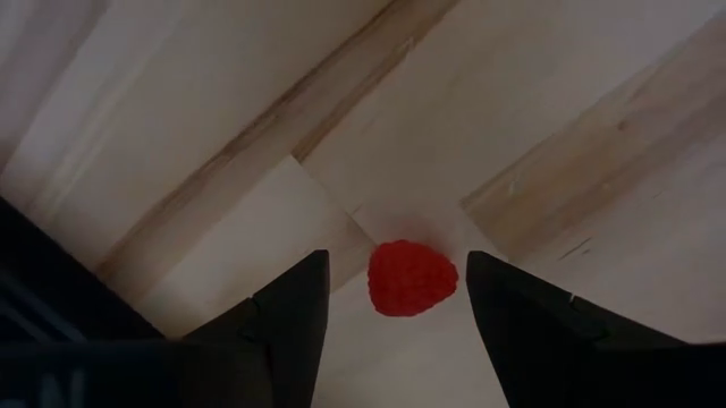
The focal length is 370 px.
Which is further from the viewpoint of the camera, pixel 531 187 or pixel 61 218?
pixel 61 218

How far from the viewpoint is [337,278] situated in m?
0.132

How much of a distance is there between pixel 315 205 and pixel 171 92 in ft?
0.190

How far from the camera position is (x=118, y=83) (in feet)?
0.384

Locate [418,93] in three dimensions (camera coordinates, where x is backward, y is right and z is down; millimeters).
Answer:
(-106, 15, -33)

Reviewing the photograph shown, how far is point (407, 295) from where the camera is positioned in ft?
0.345

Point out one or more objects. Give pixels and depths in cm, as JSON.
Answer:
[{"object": "raspberry", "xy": [413, 278], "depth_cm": 10.5}]

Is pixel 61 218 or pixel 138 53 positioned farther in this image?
pixel 61 218

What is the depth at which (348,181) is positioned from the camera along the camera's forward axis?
0.388 ft

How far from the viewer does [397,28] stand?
10.0 centimetres

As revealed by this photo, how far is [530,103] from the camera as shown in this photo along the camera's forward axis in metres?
0.102

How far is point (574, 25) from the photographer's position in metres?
0.094

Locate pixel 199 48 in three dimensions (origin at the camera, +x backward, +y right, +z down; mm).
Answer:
(-110, -50, -48)

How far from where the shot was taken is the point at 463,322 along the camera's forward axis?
131mm

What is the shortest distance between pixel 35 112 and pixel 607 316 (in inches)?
6.93

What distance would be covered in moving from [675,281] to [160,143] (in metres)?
0.173

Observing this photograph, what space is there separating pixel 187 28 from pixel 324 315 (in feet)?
0.304

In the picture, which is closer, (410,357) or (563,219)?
(563,219)
